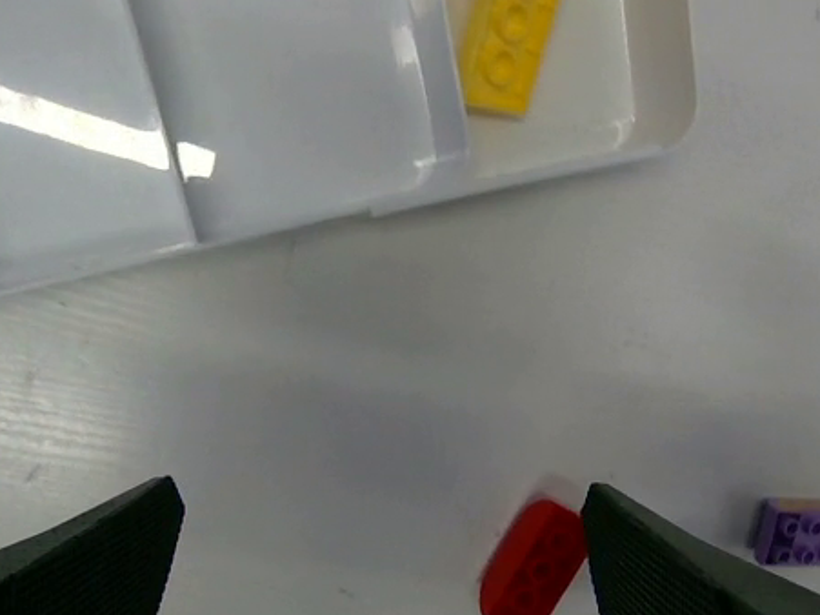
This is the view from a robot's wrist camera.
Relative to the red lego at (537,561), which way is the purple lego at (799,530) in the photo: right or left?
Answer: Right.
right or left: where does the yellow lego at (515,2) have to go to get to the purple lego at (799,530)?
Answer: Right.
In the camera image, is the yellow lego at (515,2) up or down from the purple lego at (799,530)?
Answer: Up.
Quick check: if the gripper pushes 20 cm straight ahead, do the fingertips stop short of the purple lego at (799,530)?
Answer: No.
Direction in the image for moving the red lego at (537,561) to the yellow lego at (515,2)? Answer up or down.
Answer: Up.
